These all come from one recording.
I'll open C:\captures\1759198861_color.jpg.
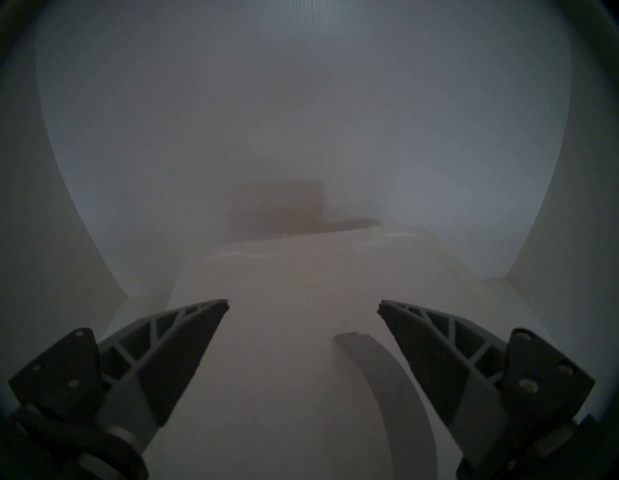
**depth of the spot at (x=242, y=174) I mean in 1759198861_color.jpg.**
About 37.6 centimeters

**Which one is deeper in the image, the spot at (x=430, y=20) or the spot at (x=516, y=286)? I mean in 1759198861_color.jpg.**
The spot at (x=516, y=286)

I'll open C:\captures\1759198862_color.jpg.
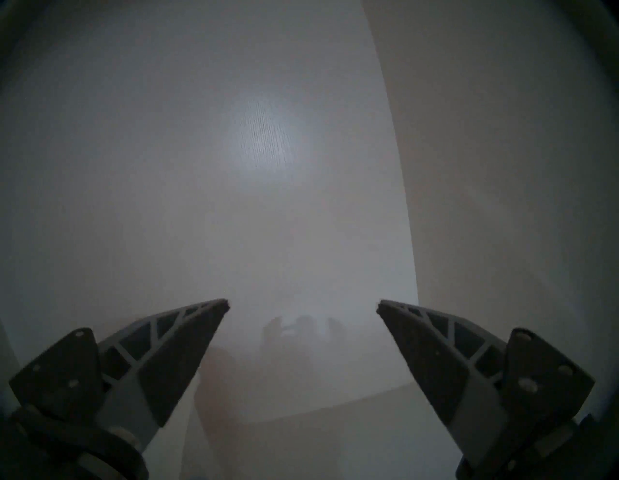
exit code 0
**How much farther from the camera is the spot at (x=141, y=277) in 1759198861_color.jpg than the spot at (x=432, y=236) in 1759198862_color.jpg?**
14.6 centimeters

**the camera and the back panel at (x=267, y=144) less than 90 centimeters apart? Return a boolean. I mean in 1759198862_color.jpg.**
True

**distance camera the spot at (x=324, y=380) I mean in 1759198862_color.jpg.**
About 42.4 centimeters

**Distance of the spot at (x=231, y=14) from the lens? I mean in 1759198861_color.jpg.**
About 24.8 centimeters

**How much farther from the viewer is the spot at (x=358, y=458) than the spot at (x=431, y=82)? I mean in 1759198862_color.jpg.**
About 4.2 centimeters

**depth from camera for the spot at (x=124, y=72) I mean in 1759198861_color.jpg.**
About 27.3 centimeters

